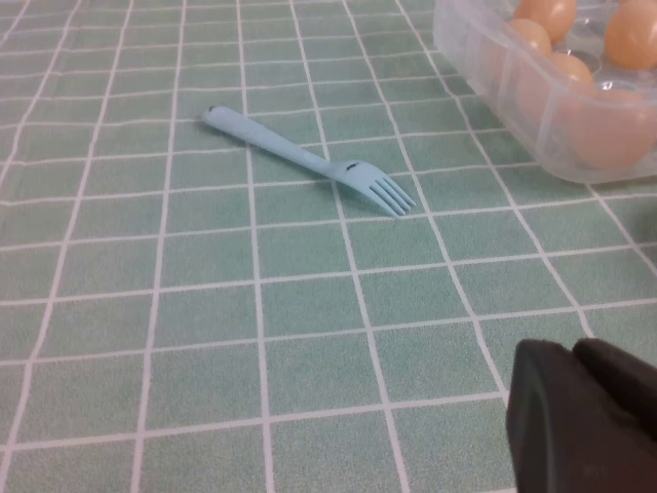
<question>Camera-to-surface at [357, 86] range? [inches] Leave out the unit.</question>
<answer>16.6</answer>
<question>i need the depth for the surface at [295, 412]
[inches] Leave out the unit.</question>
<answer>9.1</answer>
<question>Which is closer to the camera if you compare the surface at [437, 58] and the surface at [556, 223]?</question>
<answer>surface at [556, 223]</answer>
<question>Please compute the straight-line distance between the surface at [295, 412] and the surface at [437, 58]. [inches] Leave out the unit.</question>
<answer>12.2</answer>
